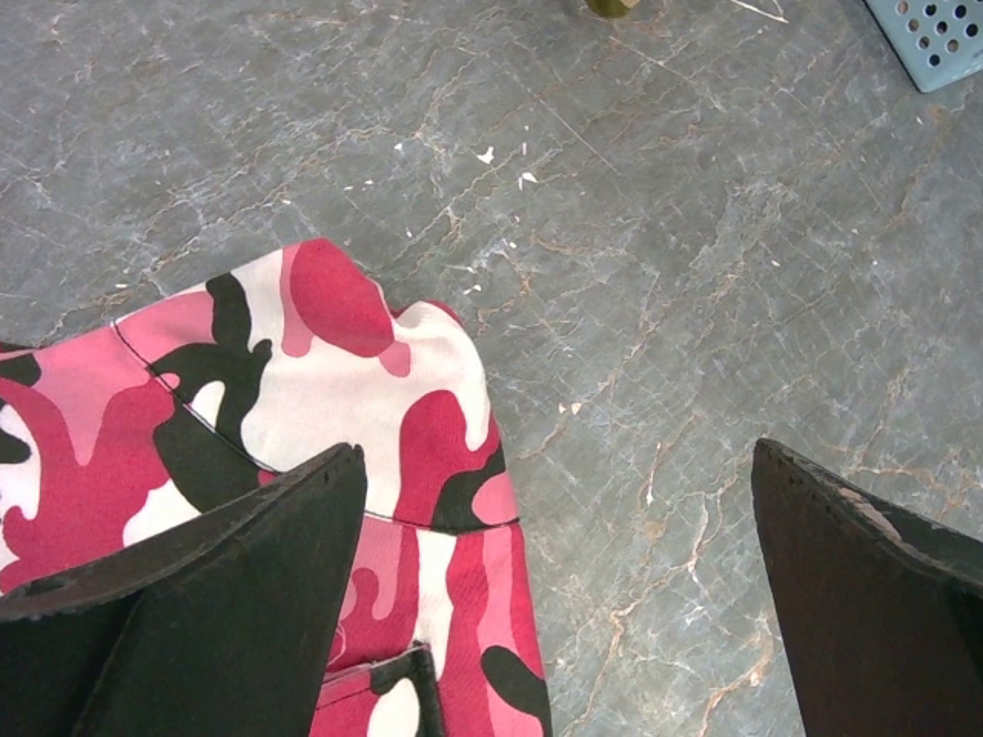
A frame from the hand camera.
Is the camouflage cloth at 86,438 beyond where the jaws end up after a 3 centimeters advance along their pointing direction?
Yep
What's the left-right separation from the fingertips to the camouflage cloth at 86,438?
16.9 centimeters left, roughly.
